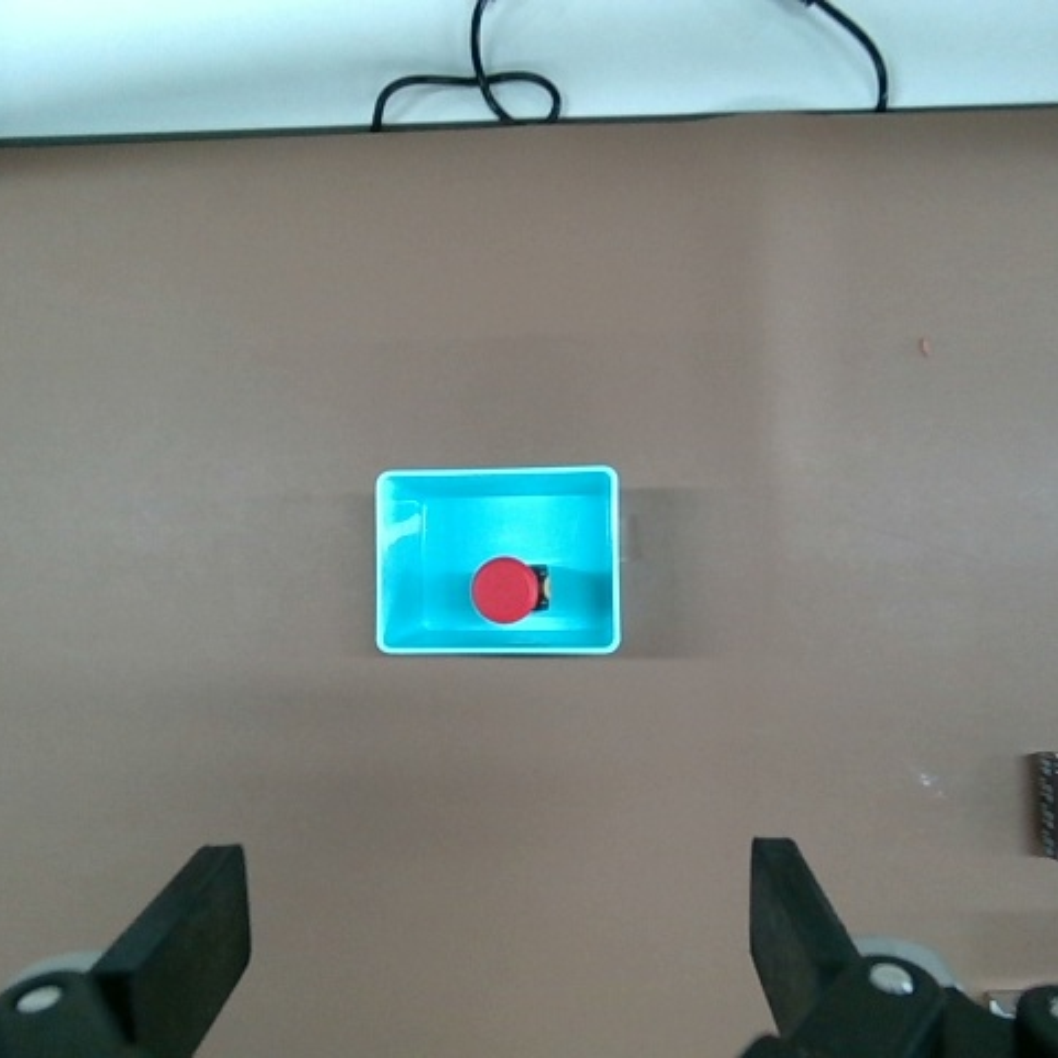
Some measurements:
The red button is approximately 38 millimeters in width.
The red button sits 489 millimeters from the camera.
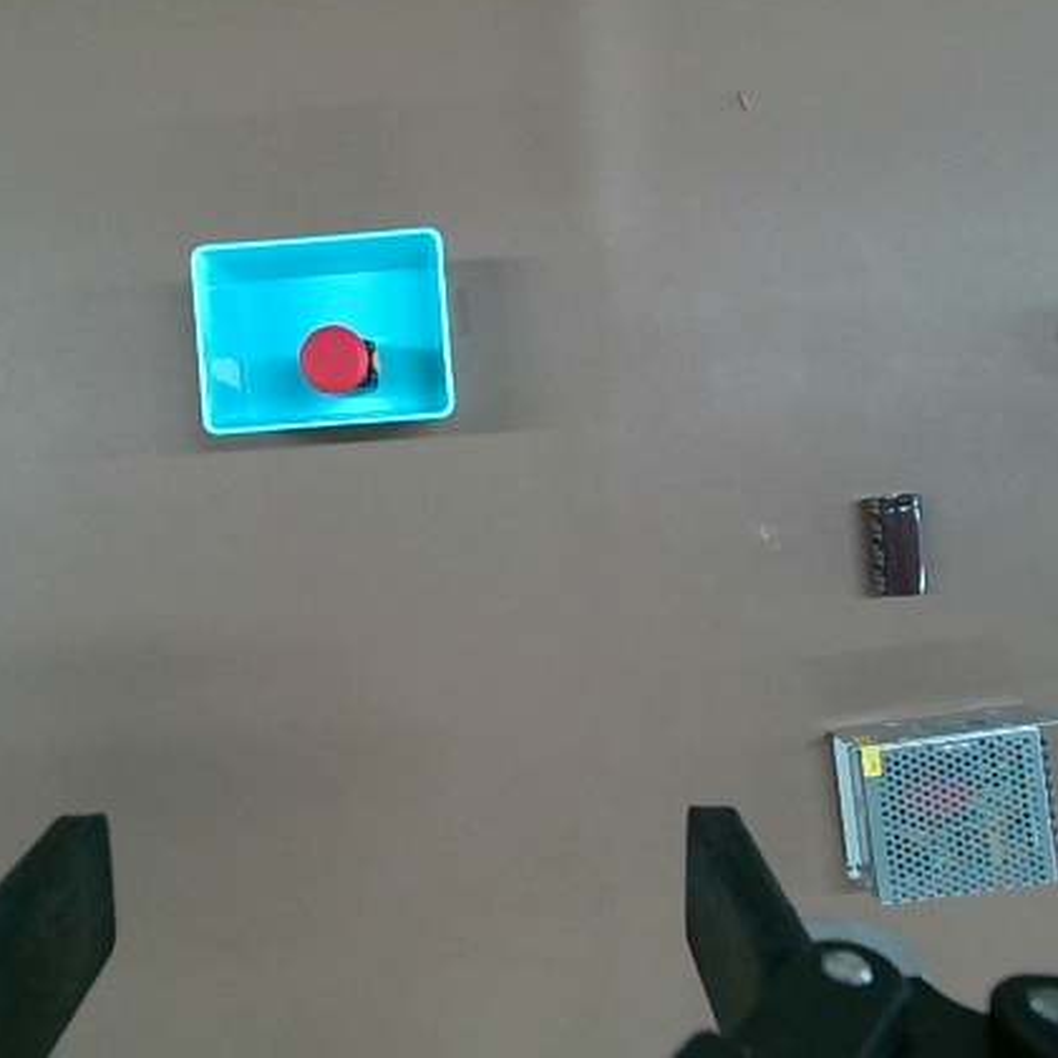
The red button sits 543 millimeters from the camera.
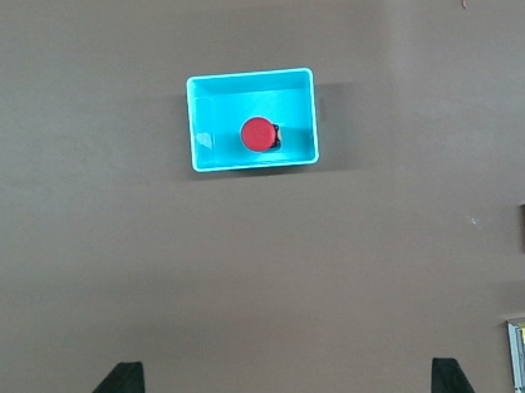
The red button sits 538 millimeters from the camera.
